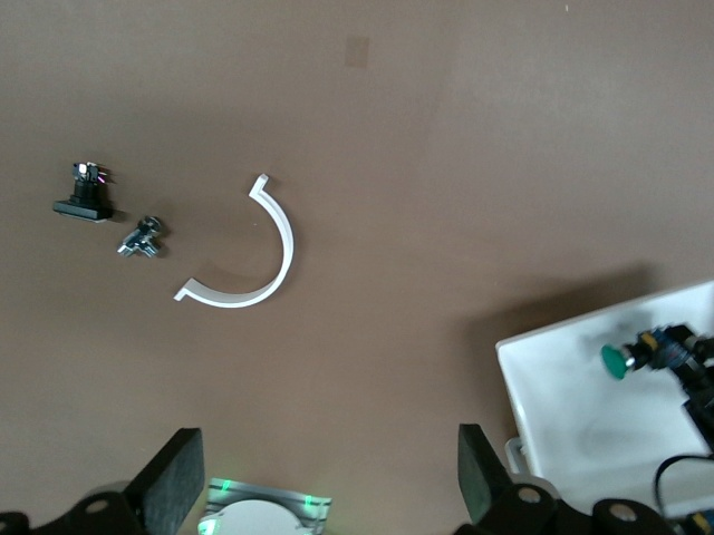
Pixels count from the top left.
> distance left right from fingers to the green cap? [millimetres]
right 285 mm
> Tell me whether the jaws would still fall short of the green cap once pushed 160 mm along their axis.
yep
